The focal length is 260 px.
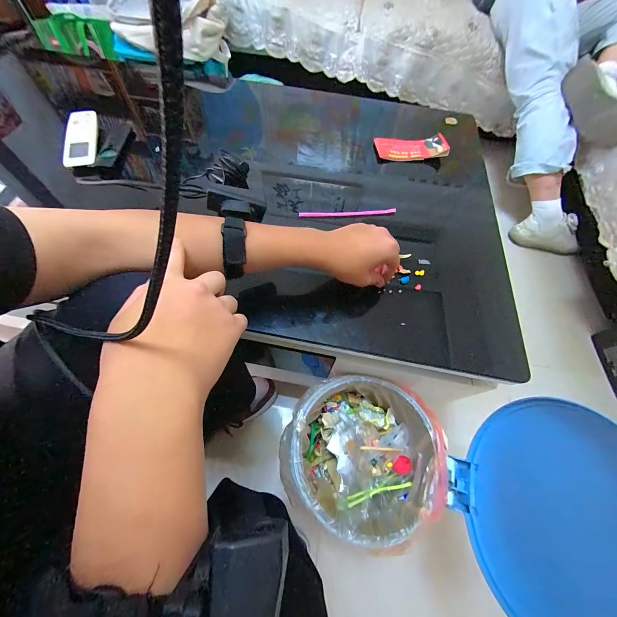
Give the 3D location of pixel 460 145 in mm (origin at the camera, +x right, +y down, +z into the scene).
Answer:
(1130, -1212, 1956)

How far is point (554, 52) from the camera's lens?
848 millimetres

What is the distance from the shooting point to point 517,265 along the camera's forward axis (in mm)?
983

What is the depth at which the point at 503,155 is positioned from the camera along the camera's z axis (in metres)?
1.223

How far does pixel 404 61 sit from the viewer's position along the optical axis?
3.312ft

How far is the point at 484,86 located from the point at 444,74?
178mm

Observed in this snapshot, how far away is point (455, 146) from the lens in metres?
1.979

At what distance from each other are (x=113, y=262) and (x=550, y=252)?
127.1cm

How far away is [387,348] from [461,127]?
2.216 meters

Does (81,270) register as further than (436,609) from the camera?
No

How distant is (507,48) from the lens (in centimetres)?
96.0

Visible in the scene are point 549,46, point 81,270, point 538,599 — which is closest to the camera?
point 81,270

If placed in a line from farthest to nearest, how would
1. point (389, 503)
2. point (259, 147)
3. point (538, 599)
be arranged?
1. point (259, 147)
2. point (389, 503)
3. point (538, 599)

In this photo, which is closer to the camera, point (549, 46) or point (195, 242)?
point (195, 242)

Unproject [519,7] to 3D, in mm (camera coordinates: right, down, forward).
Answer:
(718, -1022, 895)

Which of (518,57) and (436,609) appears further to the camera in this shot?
(518,57)

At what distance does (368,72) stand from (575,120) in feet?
2.374

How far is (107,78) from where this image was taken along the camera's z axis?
1.938 meters

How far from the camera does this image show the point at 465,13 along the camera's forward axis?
95.8cm

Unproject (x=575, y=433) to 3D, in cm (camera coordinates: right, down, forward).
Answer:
(29.0, 13.6, 28.6)

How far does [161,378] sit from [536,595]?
0.417 meters

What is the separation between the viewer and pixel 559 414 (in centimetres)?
30.3

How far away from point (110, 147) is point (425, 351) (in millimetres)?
688
